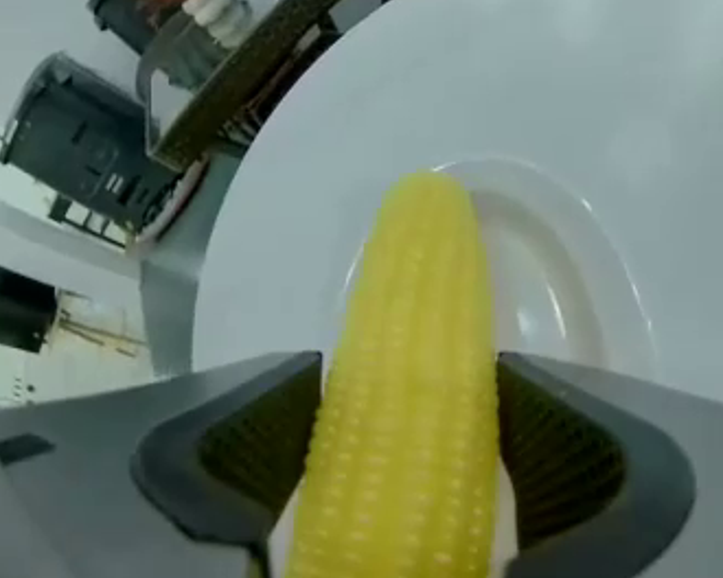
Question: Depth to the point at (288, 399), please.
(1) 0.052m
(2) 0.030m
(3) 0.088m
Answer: 3

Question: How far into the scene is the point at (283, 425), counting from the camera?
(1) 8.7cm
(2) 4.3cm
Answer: 1

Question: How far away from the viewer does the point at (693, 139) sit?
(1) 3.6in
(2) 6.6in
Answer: 1

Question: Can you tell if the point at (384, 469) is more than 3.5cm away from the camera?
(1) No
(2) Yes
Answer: 2

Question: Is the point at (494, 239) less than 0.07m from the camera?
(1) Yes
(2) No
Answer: 2

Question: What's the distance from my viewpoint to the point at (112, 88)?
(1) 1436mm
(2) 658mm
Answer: 1

